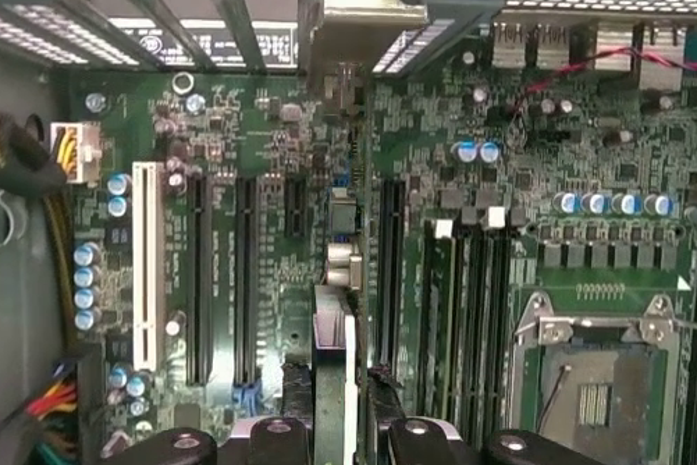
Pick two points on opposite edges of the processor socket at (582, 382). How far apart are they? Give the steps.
Physical size ≈ 7.7 cm
Edge pixels: (509, 375), (675, 391)
Size in pixels = sqrt((675 - 509)^2 + (391 - 375)^2) = 167 px
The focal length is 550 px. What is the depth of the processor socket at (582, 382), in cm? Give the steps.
Distance = focal length * physical size / size in pixels = 550 * 7.7 / 167 = 25.4 cm
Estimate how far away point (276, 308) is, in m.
0.238
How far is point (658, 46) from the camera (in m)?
0.204
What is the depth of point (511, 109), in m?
0.219
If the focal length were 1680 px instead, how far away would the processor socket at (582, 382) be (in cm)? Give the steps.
Distance = focal length * physical size / size in pixels = 1680 * 7.7 / 167 = 77.5 cm
